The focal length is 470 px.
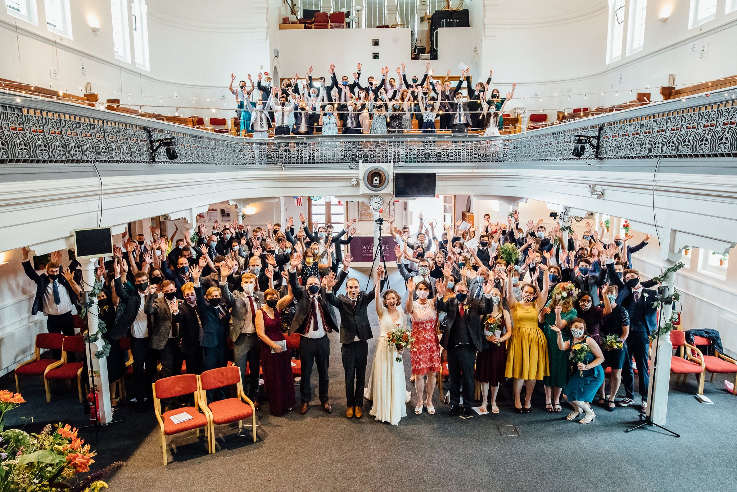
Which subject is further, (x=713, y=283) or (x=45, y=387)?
(x=713, y=283)

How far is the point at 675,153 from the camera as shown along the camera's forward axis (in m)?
5.84

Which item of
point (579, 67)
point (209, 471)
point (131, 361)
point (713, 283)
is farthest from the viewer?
point (579, 67)

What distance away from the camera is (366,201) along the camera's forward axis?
1441 centimetres

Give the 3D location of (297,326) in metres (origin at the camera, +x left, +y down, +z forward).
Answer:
(0.97, 1.10, 6.48)

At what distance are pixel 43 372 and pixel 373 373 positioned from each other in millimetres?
5034

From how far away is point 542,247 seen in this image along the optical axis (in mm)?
10336

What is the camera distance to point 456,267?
8695mm

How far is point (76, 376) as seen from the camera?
725 cm

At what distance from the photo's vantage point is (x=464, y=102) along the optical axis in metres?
14.0

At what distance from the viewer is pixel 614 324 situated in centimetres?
659

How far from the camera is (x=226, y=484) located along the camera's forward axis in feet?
17.1

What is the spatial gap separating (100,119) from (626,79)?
48.7ft

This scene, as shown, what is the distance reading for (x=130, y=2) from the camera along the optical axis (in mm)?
15070

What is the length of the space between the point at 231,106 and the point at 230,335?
14.6 meters

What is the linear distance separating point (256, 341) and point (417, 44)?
19.3 meters

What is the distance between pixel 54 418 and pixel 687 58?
1521 cm

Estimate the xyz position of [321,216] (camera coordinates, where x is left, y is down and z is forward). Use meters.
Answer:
(1.96, -1.21, 19.61)

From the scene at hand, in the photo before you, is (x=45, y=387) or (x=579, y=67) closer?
(x=45, y=387)

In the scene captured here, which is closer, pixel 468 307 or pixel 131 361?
pixel 468 307

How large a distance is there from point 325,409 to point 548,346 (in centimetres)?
327

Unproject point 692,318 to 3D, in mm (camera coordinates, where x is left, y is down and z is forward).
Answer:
(-6868, 1527, 10062)

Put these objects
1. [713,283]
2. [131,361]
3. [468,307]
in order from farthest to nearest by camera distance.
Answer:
[713,283]
[131,361]
[468,307]
